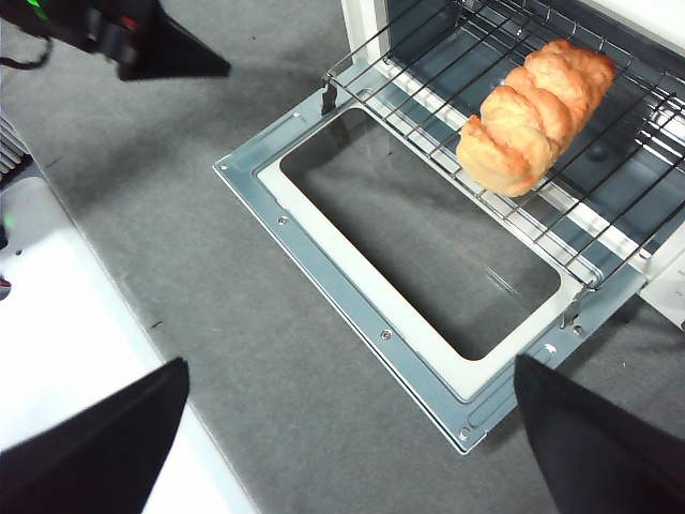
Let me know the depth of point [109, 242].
Point [109, 242] has a depth from the camera of 0.437 meters.

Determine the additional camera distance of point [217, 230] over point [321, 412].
The range offset of point [217, 230] beyond point [321, 412] is 0.080 meters.

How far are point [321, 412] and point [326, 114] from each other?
Taking depth into account, point [321, 412] and point [326, 114] are 0.265 meters apart.

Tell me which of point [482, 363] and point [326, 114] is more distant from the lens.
Given point [482, 363] and point [326, 114], the farther one from the lens is point [326, 114].

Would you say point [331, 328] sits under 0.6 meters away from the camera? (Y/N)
Y

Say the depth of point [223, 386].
The camera depth at point [223, 386] is 0.365 meters.

